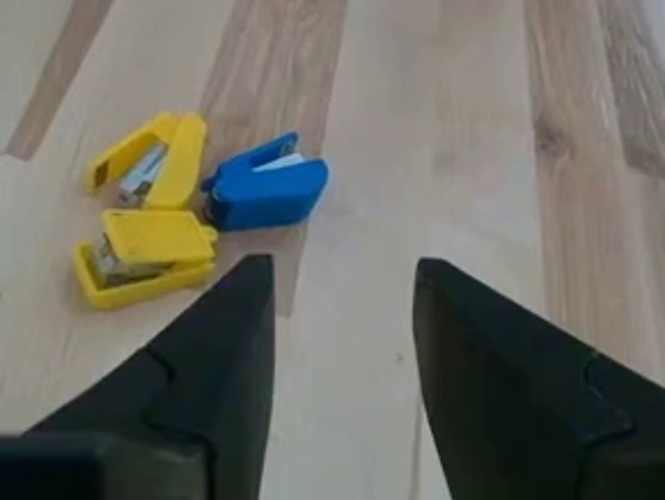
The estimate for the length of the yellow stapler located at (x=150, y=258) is 41 mm.
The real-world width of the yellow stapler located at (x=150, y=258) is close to 24 mm.
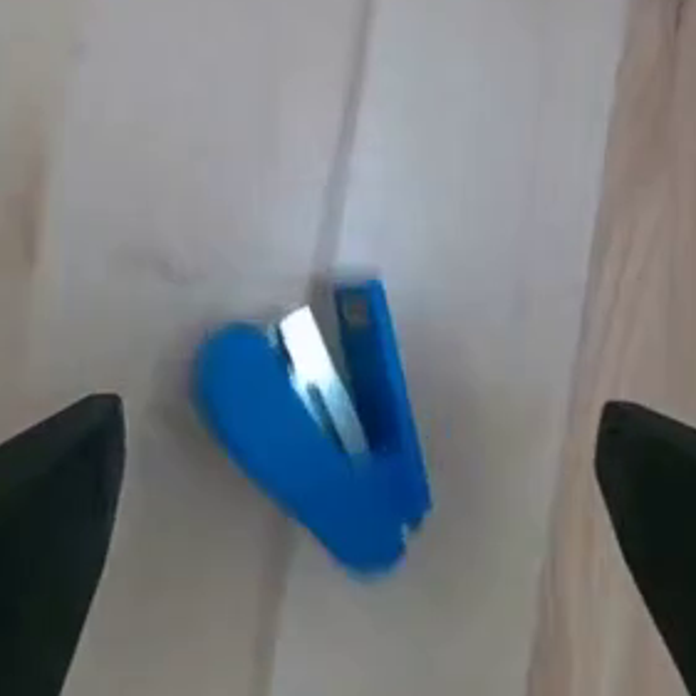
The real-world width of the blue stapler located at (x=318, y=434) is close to 27 mm.
